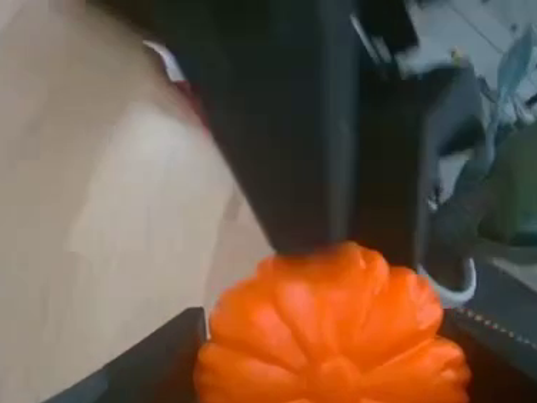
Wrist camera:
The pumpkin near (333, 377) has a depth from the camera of 8.1 centimetres.
